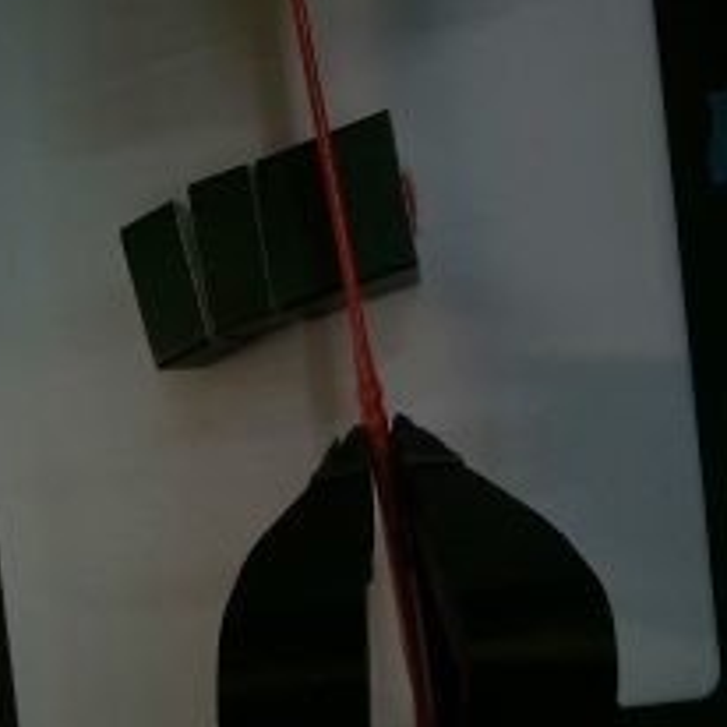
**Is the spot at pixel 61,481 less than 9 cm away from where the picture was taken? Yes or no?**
no

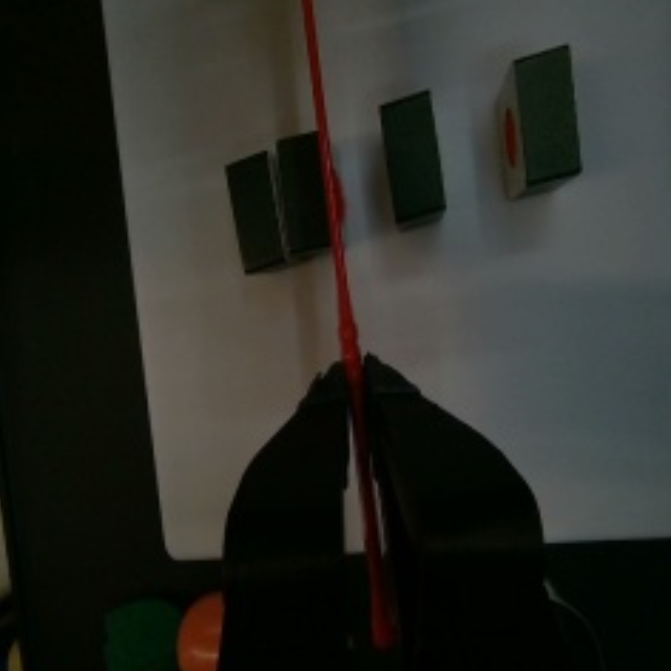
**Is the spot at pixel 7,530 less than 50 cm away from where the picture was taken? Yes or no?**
yes

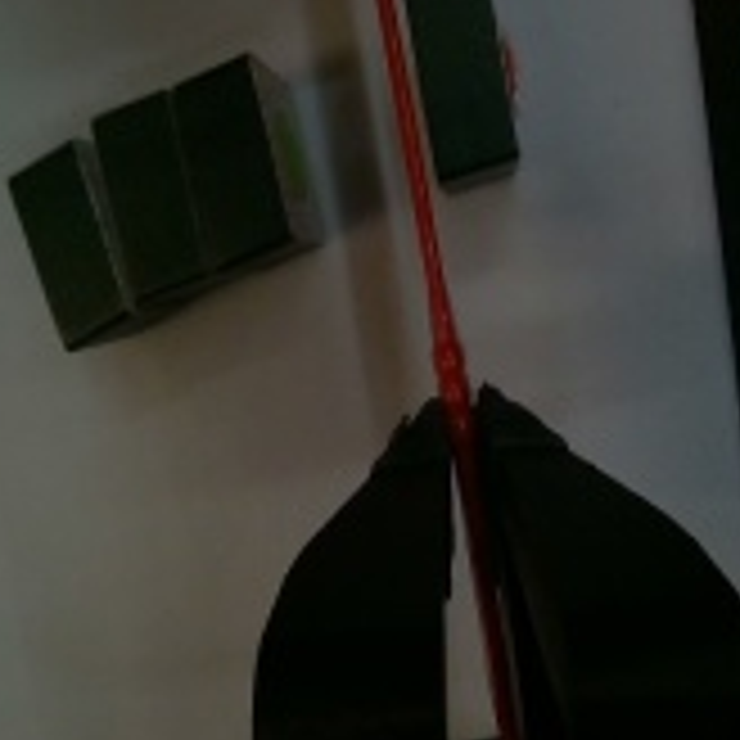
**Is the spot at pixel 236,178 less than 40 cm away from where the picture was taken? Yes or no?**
yes

